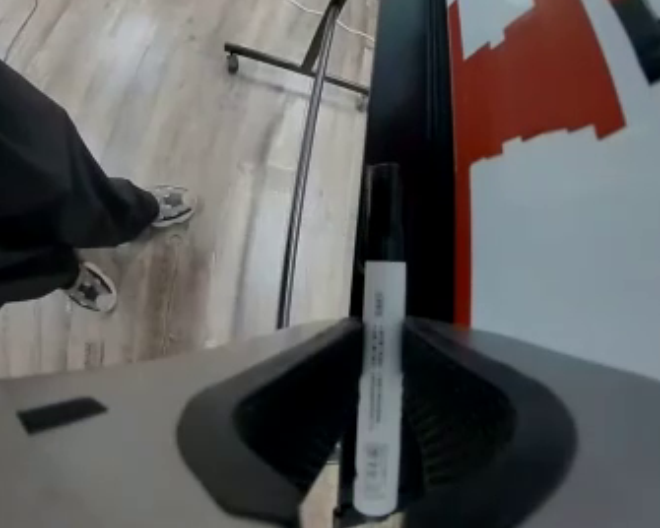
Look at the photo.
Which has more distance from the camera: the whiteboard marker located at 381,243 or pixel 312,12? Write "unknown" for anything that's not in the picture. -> pixel 312,12
